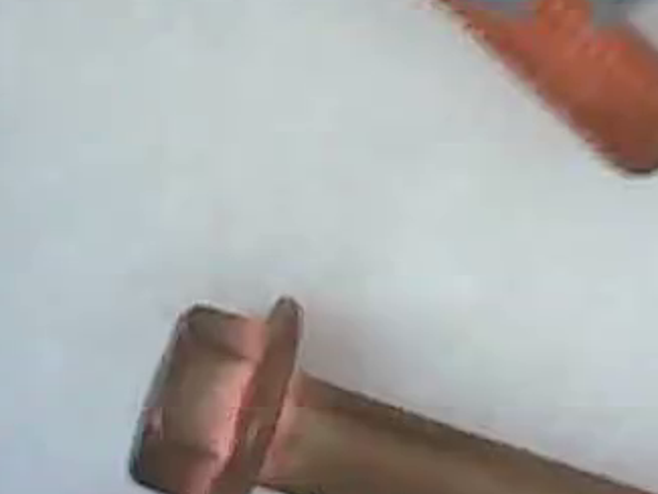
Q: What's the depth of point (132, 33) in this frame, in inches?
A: roughly 7.1in
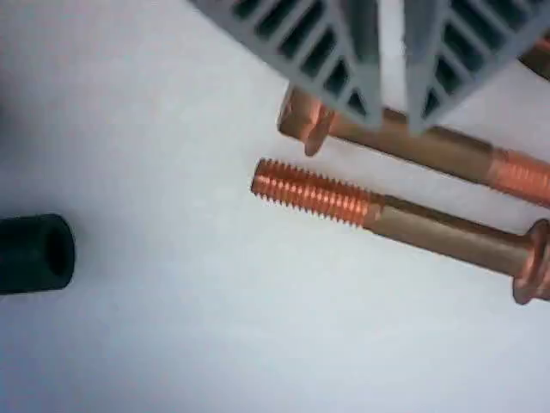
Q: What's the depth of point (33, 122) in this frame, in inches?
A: roughly 7.9in
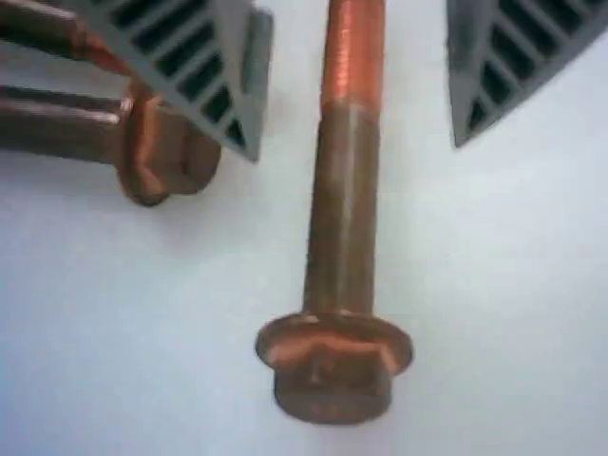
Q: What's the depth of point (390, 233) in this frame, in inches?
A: roughly 6.4in
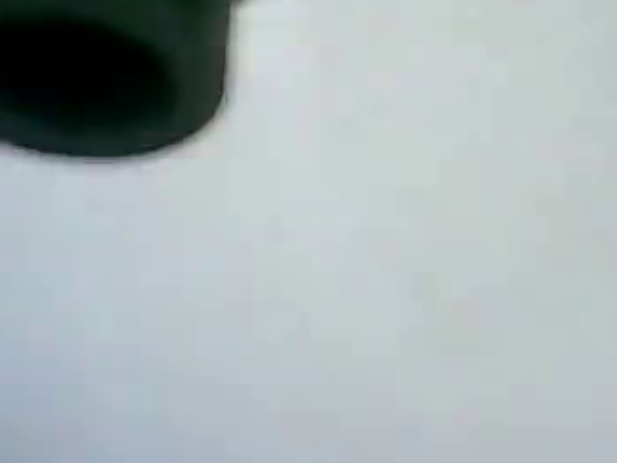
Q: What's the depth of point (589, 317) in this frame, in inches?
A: roughly 8.1in
